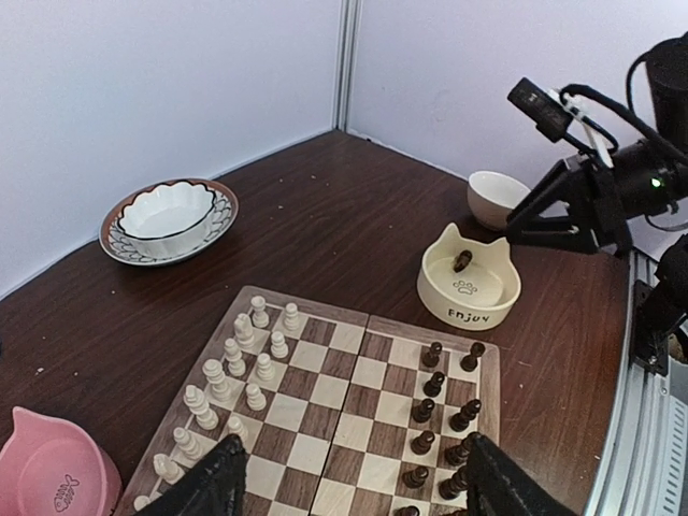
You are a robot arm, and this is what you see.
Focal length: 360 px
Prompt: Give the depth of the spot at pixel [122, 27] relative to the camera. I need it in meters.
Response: 0.360 m.

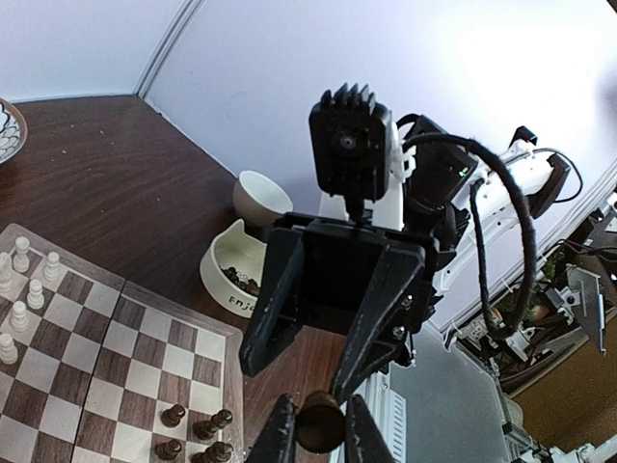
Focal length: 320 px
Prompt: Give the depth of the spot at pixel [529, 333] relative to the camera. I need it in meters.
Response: 1.124 m.

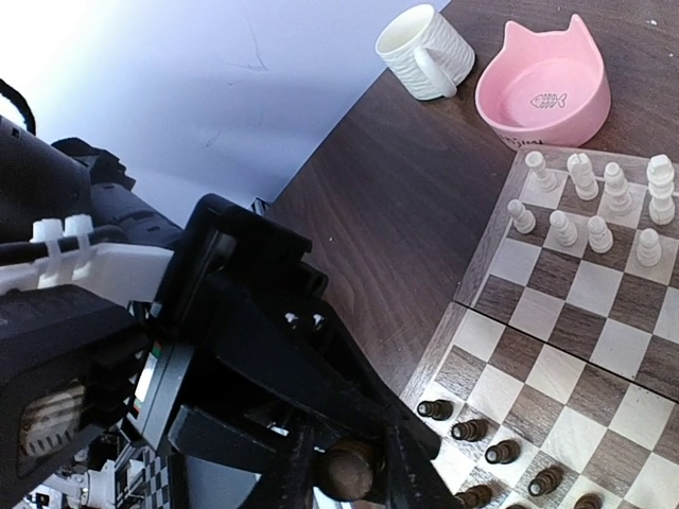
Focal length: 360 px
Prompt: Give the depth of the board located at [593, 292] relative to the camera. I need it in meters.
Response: 0.182 m.

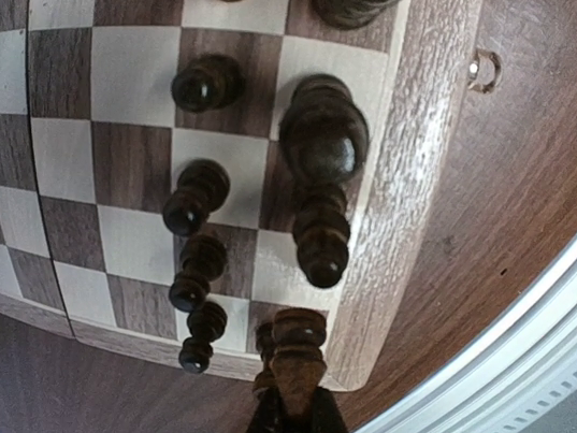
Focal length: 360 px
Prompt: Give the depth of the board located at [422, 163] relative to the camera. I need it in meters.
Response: 0.105 m.

